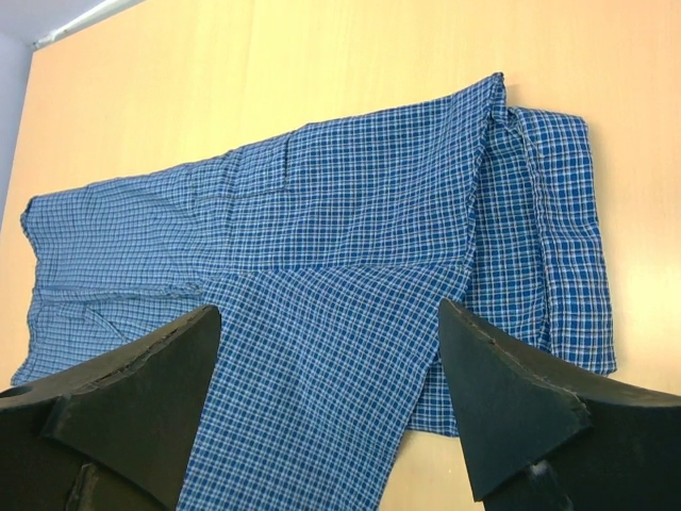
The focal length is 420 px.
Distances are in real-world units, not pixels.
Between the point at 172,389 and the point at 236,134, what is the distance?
36.9cm

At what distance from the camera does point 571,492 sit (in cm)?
6.7

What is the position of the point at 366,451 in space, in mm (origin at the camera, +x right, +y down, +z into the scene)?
(18, 142, 308)

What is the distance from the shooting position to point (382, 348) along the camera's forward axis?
0.306 metres

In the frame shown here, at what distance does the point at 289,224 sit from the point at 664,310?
10.52 inches

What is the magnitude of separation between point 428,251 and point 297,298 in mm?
114

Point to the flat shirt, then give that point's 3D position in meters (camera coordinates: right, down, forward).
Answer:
(351, 213), at (0.007, -0.036, 0.338)

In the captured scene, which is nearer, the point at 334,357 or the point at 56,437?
the point at 56,437

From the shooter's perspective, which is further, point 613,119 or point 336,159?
point 336,159

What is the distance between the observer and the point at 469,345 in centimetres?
11.2

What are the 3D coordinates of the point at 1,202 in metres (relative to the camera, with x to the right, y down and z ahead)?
(-0.562, -0.092, 0.685)

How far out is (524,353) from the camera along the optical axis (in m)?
0.095

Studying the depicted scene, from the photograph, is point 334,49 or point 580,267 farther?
point 334,49

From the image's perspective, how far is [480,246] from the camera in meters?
0.283

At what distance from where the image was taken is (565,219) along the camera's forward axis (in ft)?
0.843

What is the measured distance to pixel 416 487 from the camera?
11.52 inches

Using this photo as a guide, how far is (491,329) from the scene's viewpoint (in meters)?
0.113

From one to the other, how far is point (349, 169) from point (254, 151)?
104mm
